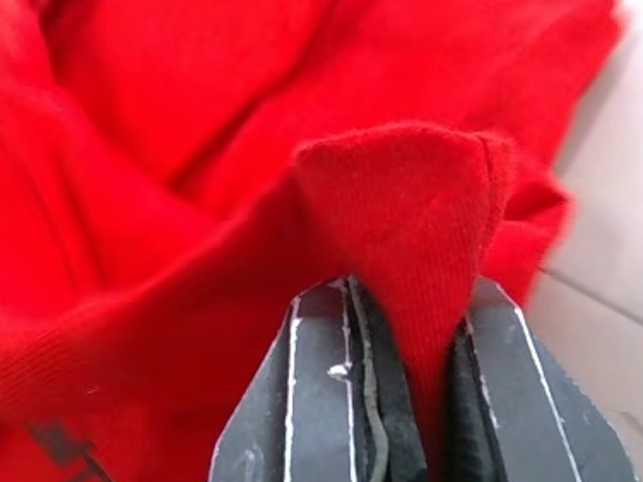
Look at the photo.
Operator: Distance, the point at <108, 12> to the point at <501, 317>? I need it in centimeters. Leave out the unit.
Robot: 17
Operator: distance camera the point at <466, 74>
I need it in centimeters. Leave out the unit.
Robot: 15
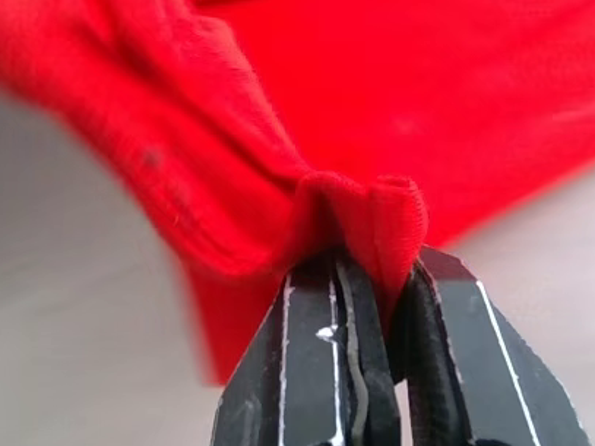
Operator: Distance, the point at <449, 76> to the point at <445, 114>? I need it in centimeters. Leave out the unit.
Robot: 2
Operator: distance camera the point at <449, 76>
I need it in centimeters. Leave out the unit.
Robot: 20
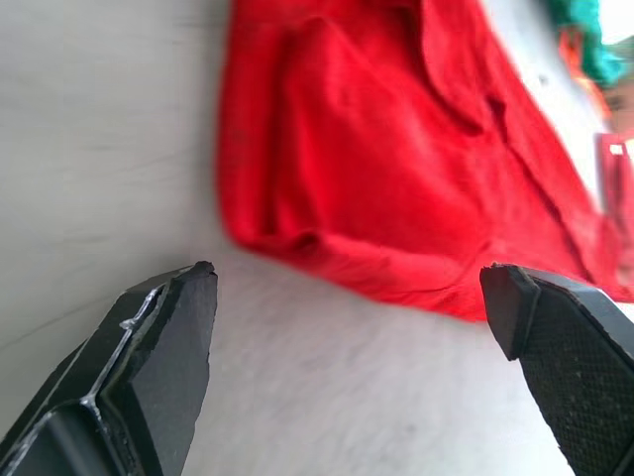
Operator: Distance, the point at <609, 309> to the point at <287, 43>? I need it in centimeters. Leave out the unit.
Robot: 11
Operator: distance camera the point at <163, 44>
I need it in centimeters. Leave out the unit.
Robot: 11
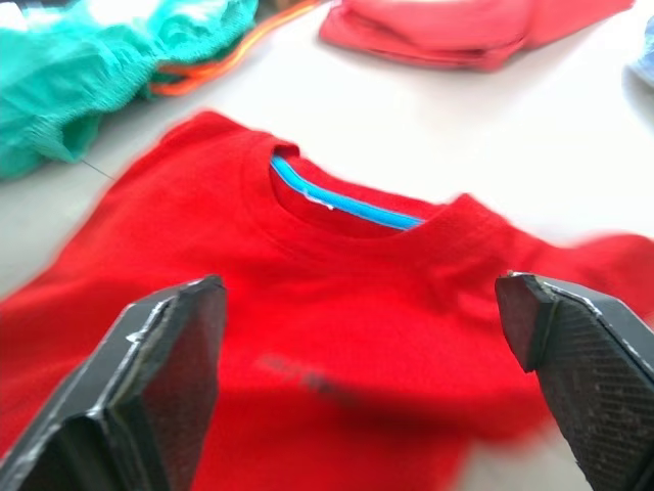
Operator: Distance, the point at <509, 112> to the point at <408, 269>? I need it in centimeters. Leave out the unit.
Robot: 13
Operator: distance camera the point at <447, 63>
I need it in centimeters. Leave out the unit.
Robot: 28
